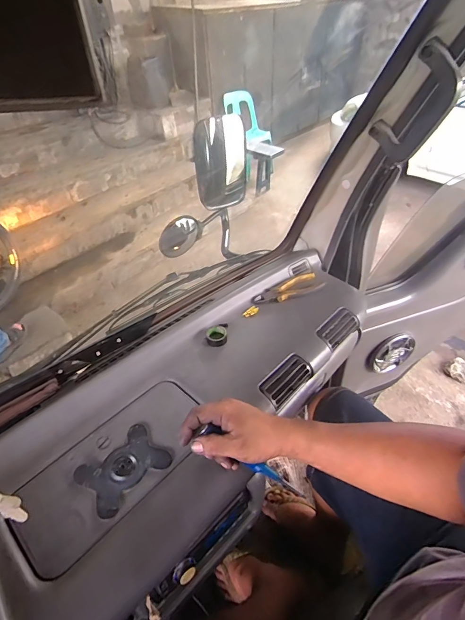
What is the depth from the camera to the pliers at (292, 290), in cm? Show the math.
Edges: (252, 303), (319, 278)
True span across the line of sight: about 15.6 cm
Apparent span = sqrt((319 - 252)^2 + (303 - 278)^2) = 72 px
Focal length: about 360 px
Distance = focal length * true span / apparent span = 360 * 15.6 / 72 = 78.0 cm
